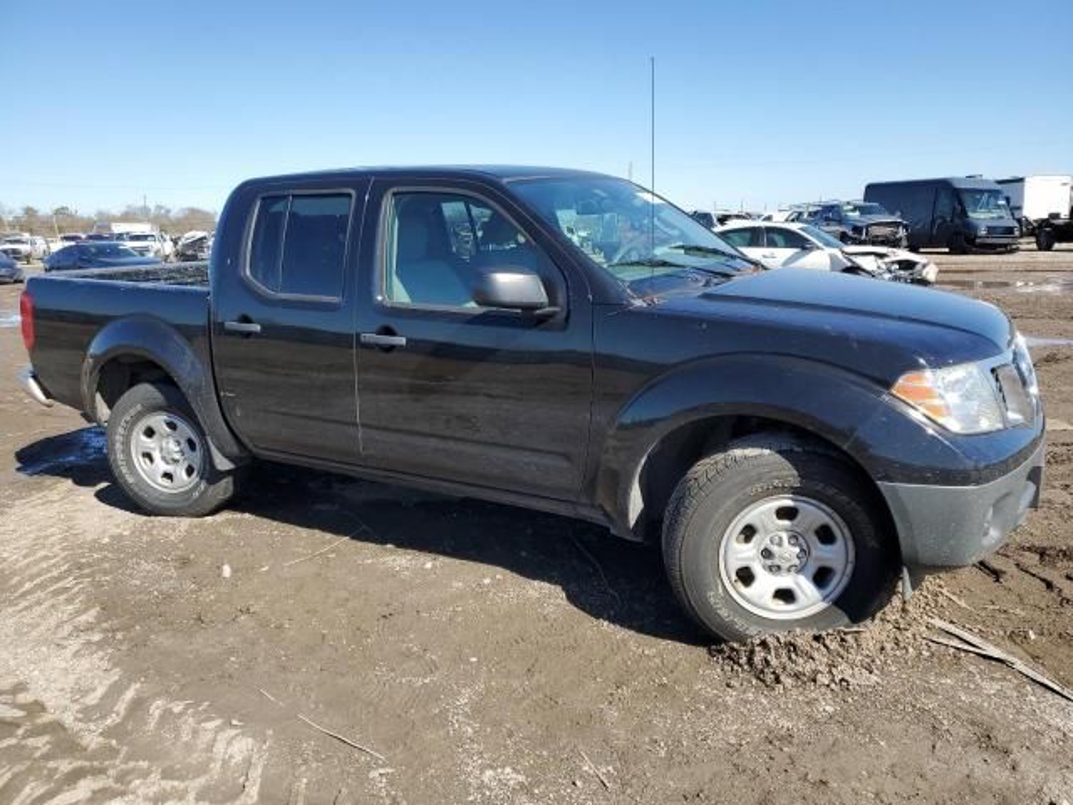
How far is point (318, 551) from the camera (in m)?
4.47
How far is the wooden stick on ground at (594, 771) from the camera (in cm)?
269.9
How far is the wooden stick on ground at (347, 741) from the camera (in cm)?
288.1
